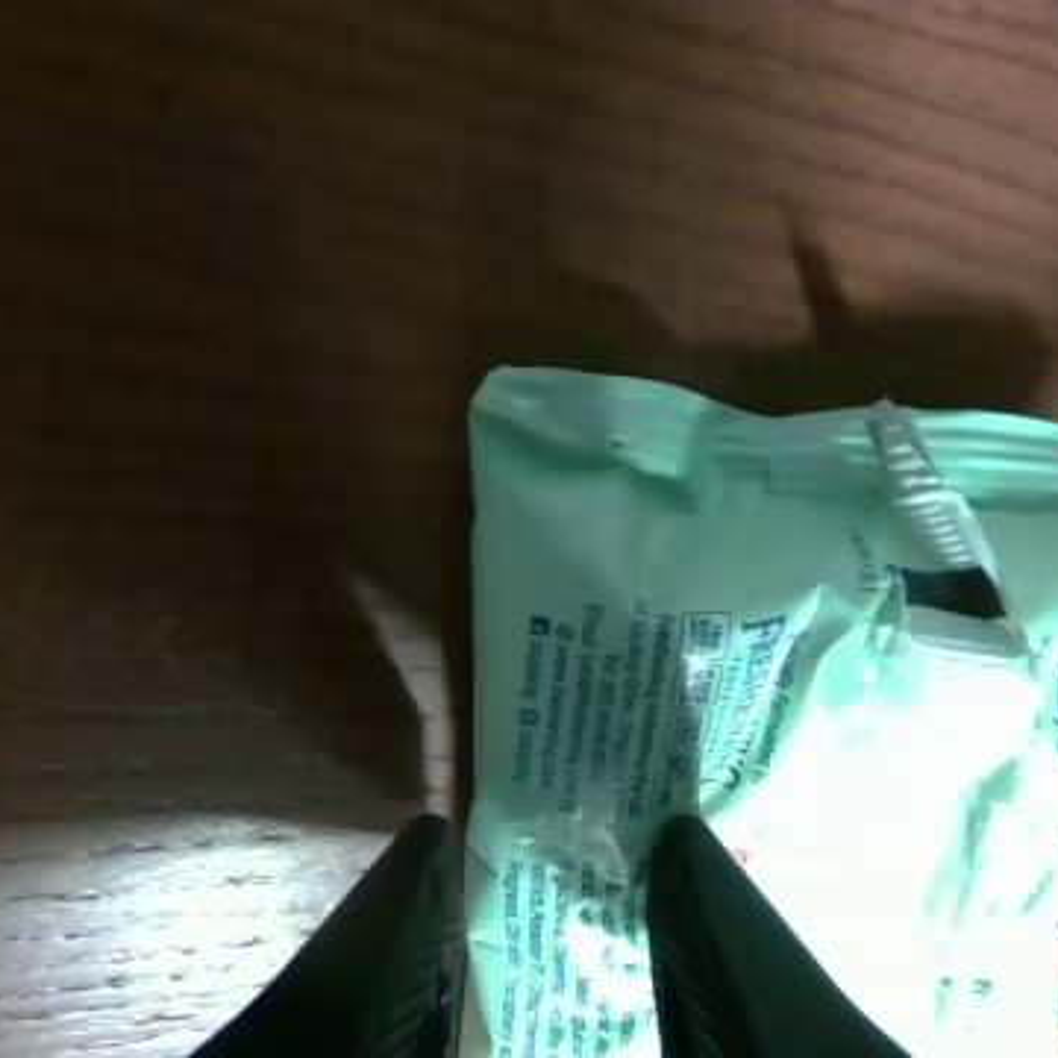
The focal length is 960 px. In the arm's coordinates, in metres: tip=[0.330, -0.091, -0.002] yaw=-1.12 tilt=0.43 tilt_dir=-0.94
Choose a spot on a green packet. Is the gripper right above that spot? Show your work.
Green packet: pixel (909, 636)
Going straight down, the gripper lands at: (532, 867)
Offset right in the image: about 0.029 m
Offset up in the image: about 0.027 m
Image right, in the arm's axes = (cos(yaw), sin(yaw)) = (cos(-1.12), sin(-1.12)) = (0.436, -0.900)
Image up, in the arm's axes = (-sin(yaw), cos(yaw)) = (0.900, 0.436)
Move = offset right * image right + offset up * image up = 0.029 * (0.436, -0.900) + 0.027 * (0.900, 0.436) = (0.037, -0.014) m
New position = tip + move = (0.330, -0.091) + (0.037, -0.014) = (0.367, -0.105) m
Distance to move = sqrt(0.037^2 + (-0.014)^2) = 0.040 m
Lined up (within 0.02 m)? 0.040 >= 0.02, so no
